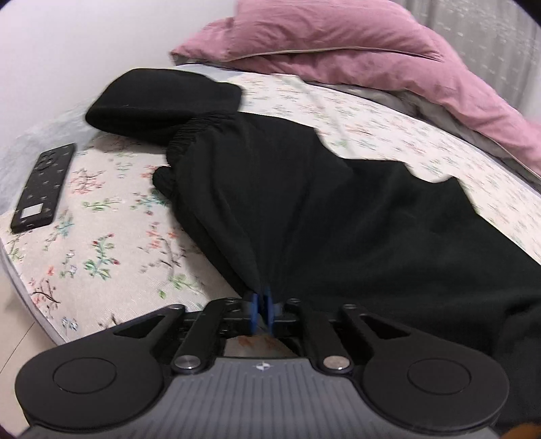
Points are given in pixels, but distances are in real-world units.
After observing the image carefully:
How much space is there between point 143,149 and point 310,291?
0.920 feet

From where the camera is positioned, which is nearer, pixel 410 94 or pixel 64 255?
pixel 64 255

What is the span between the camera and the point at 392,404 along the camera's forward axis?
41 mm

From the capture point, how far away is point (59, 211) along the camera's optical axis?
210mm

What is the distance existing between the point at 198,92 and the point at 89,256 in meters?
0.311

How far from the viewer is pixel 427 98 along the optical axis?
0.499m

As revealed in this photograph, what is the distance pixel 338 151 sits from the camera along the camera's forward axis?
0.338 metres

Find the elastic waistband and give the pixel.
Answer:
(203,125)

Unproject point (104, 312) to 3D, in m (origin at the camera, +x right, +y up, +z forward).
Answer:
(-0.116, -0.060, 0.152)

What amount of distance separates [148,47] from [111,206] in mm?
1235

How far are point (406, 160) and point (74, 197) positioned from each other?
470mm

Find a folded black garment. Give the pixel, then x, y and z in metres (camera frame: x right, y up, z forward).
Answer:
(159, 98), at (-0.142, 0.182, 0.290)

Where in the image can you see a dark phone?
(41, 189)

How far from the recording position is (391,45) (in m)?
0.486

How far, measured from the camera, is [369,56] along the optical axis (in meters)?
0.523

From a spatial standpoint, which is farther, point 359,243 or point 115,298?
point 359,243

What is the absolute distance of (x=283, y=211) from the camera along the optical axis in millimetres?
188

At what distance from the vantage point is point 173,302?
167 millimetres

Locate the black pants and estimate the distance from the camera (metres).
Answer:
(338, 216), 0.201 metres

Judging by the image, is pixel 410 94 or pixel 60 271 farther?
pixel 410 94

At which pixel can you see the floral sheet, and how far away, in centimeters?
(101, 243), 19.2 centimeters

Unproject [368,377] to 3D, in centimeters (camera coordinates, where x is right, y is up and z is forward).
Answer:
(2.6, -3.7, 5.2)
